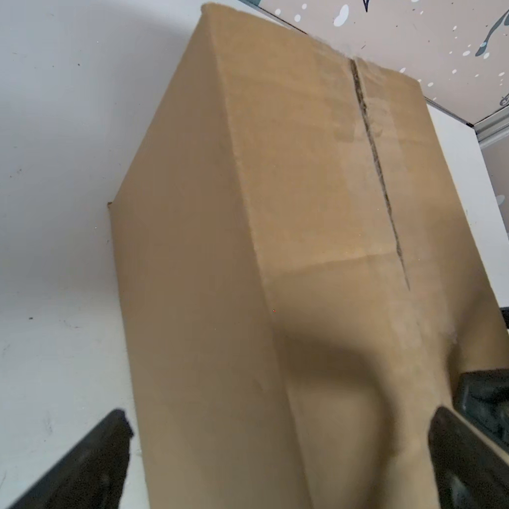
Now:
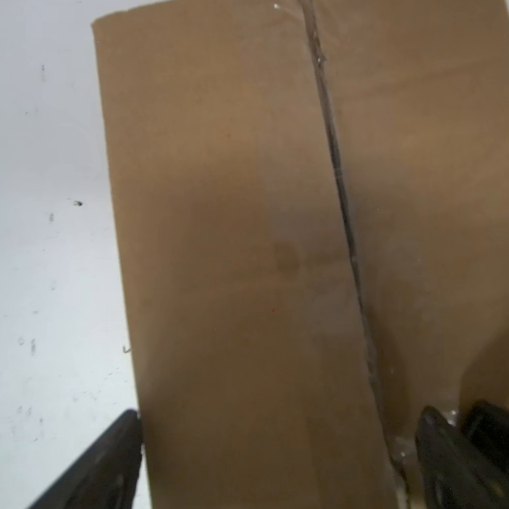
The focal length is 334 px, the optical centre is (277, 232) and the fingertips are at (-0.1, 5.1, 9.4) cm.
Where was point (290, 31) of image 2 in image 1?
[347, 83]
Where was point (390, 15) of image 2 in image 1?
[391, 100]
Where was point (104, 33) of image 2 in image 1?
[220, 18]
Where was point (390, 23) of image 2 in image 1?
[391, 104]
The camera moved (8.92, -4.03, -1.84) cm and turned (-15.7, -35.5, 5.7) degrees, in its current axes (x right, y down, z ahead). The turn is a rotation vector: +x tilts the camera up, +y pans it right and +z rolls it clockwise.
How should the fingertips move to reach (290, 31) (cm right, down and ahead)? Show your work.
Match in image 1: (347, 83)
Lens distortion: small
With the camera's turn undone = (347, 83) rotated by (15.7, 35.5, -5.7) degrees = (668, -195)
Disparity in x = 668 - 290 = 378 px
Pixels from centre = 668 - 277 = 391 px
Depth = (focal length × move right - pixels from centre × move ahead) / disparity = (334 × 8.92 - 391 × (-1.84)) / 378 = (2979.28 - (-719.44)) / 378 = 3698.72 / 378 = 9.8 cm
Right of the camera ≈ 0.4 cm
Down from the camera ≈ -5.5 cm
Offset = (right, down, depth) - fingertips = (0.4, -5.5, 9.8) - (-0.1, 5.1, 9.4) = (0.5, -10.6, 0.4) cm
Between the fingers? no
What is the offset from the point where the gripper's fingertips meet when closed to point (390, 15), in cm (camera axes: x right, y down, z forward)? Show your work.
Match in image 1: (391, 100)
Lens distortion: small
With the camera's turn undone = (391, 100) rotated by (15.7, 35.5, -5.7) degrees = (799, -220)
Disparity in x = 799 - 390 = 409 px
Pixels from centre = 799 - 277 = 522 px
Depth = (focal length × move right - pixels from centre × move ahead) / disparity = (334 × 8.92 - 522 × (-1.84)) / 409 = (2979.28 - (-960.48)) / 409 = 3939.76 / 409 = 9.6 cm
Right of the camera ≈ 3.3 cm
Down from the camera ≈ -5.9 cm
Offset = (right, down, depth) - fingertips = (3.3, -5.9, 9.6) - (-0.1, 5.1, 9.4) = (3.4, -11.0, 0.2) cm
Between the fingers? no
